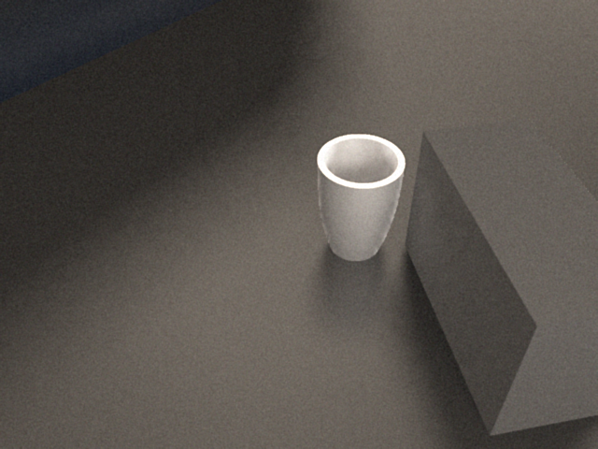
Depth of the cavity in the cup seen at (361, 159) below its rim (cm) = 5.8cm
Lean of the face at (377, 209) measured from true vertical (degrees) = 2°
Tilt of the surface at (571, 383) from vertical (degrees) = 0°
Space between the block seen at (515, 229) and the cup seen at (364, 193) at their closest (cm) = 0.7cm
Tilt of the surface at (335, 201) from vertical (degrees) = 2°
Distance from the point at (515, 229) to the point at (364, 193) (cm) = 8.1cm
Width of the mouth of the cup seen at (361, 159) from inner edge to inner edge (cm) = 4.0cm
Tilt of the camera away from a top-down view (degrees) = 46°
